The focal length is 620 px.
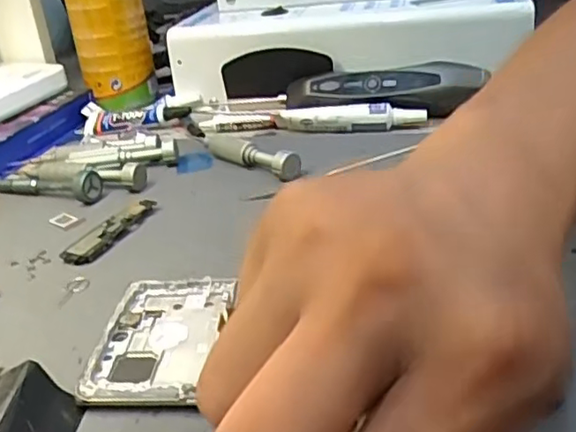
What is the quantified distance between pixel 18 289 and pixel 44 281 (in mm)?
12

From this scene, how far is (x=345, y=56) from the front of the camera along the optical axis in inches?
18.56

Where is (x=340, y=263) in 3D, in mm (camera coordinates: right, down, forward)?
(11, 10, 130)

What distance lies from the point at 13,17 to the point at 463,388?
0.555 meters

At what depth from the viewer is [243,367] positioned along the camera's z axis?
0.434 ft

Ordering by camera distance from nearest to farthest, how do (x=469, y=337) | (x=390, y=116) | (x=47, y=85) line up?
(x=469, y=337) < (x=390, y=116) < (x=47, y=85)

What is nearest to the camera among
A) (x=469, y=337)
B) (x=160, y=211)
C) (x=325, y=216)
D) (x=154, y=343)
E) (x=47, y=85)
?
(x=469, y=337)

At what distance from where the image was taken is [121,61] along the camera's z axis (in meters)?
0.530

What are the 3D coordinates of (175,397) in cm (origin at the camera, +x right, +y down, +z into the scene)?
(-3.8, 6.1, 20.9)

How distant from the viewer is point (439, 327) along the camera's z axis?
0.395ft

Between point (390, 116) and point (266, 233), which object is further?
point (390, 116)

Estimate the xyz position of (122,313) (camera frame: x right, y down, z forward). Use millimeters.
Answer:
(-68, 40, 253)

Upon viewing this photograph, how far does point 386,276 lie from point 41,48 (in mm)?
519

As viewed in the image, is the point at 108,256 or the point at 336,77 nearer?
the point at 108,256

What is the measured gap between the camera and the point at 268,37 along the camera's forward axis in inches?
19.04

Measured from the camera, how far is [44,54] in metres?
0.554

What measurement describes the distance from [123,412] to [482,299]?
13.9 cm

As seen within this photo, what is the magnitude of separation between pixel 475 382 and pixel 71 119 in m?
0.466

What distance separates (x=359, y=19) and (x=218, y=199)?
20.2 cm

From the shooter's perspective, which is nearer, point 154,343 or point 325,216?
point 325,216

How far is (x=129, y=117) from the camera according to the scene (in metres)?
0.497

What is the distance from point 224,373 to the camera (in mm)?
134

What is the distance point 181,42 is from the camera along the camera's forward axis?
0.508 m
